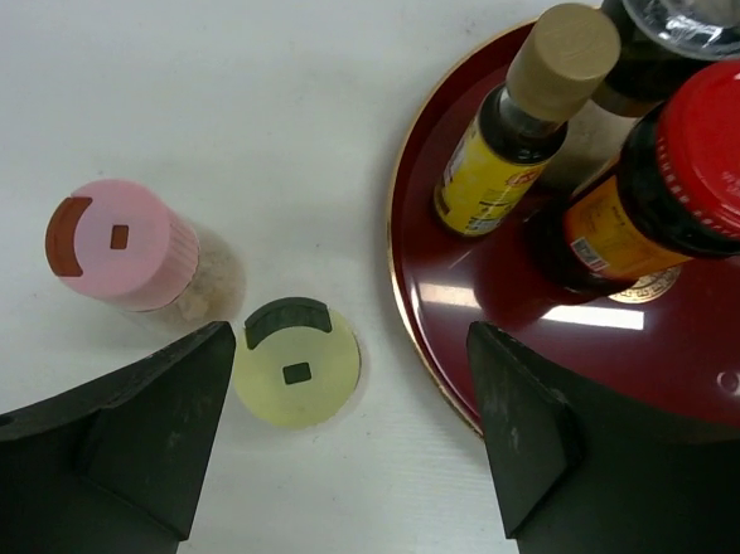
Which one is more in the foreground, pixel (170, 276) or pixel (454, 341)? pixel (170, 276)
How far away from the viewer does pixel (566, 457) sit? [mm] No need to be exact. 76 mm
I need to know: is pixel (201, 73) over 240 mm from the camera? yep
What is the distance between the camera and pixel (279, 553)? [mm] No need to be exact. 258 mm
